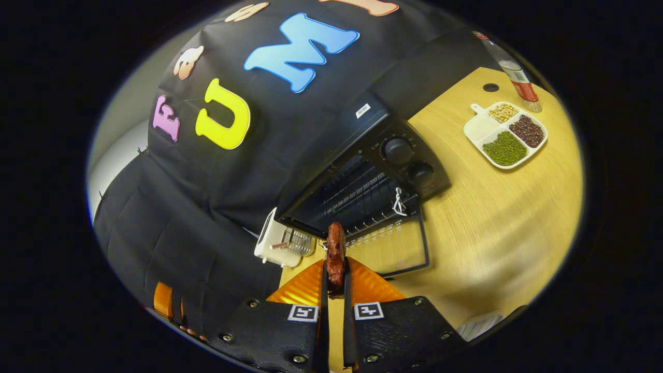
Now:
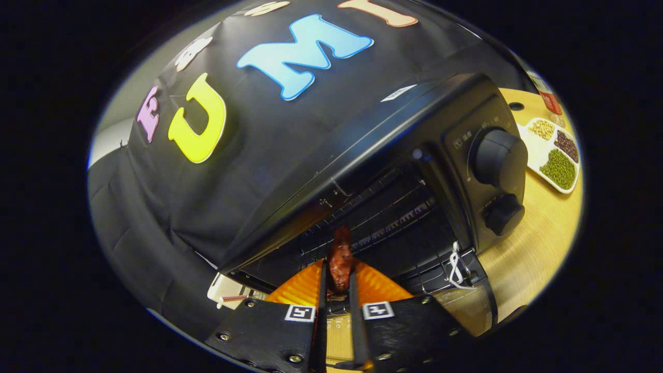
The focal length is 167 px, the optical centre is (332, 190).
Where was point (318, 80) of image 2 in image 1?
[318, 74]
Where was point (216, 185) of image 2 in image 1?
[250, 163]
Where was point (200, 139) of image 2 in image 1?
[230, 131]
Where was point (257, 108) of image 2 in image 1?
[274, 101]
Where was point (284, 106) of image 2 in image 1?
[295, 97]
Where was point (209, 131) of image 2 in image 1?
[237, 123]
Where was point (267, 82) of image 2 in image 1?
[276, 80]
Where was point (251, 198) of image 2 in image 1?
[282, 167]
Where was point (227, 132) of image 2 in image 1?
[253, 122]
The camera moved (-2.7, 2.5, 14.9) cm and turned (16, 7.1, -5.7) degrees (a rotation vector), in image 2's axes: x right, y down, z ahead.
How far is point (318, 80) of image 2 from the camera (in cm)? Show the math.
In image 1: (318, 74)
Lens distortion: too large to triangulate
Depth by eye ~ 30.8 cm
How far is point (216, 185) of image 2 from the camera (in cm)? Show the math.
In image 1: (250, 163)
Lens distortion: too large to triangulate
Depth by eye ~ 47.2 cm
